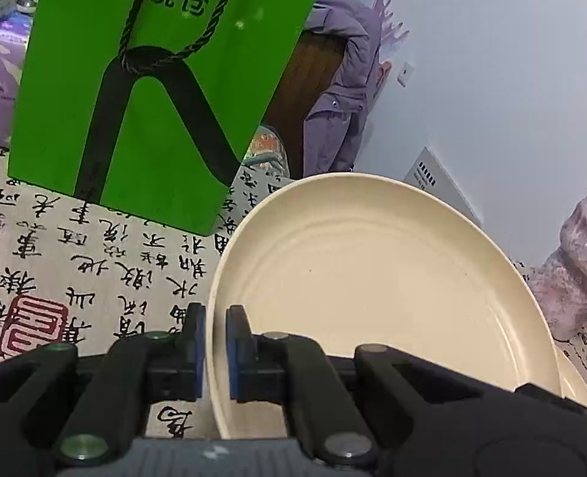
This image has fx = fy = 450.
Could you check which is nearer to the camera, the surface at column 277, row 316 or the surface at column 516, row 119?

The surface at column 277, row 316.

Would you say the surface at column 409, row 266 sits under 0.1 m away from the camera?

No.

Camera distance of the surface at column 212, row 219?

Approx. 0.348 m.

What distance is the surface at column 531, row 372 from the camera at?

Approx. 0.218 m.

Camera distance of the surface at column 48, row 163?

Approx. 0.292 m.

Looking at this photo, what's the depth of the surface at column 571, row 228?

Approx. 0.503 m.

